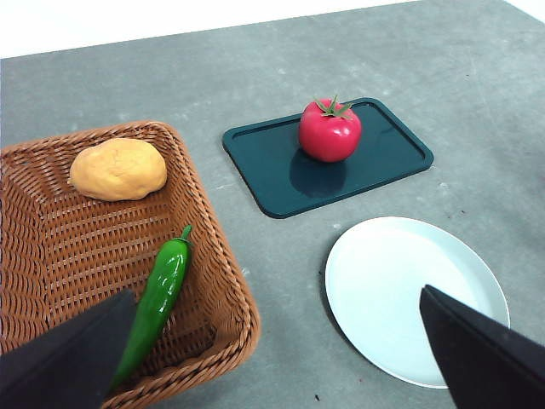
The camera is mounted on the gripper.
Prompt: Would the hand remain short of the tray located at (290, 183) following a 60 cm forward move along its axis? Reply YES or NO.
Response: NO

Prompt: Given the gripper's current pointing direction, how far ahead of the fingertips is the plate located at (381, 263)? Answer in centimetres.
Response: About 27.2 cm.

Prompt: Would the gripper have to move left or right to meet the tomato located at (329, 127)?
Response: I'd say right.

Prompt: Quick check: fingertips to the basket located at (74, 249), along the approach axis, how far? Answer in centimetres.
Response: Roughly 24.6 cm ahead of the tips.

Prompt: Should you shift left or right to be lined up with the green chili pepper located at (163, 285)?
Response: Looks like left.

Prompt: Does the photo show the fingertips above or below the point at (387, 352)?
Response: The fingertips appear above the point at (387, 352) in the photo.

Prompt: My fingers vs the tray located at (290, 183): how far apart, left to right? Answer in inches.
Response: 0.6 in to the right, more or less.

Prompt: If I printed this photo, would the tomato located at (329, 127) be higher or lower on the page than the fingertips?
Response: The tomato located at (329, 127) is higher in the photo.

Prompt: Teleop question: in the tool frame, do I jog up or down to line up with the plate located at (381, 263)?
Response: To aim directly at the plate located at (381, 263), the end effector must shift, in its own frame, down.

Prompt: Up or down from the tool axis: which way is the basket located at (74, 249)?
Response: In gripper coordinates, the vertical direction toward the basket located at (74, 249) is down.

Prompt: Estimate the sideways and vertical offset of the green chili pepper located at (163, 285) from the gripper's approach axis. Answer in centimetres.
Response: Go 10.3 cm to the left and 11.7 cm down.

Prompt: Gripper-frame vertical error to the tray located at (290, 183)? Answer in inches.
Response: The up/down move of the end effector in its own frame that lines it up with the tray located at (290, 183) is 3.0 in down.

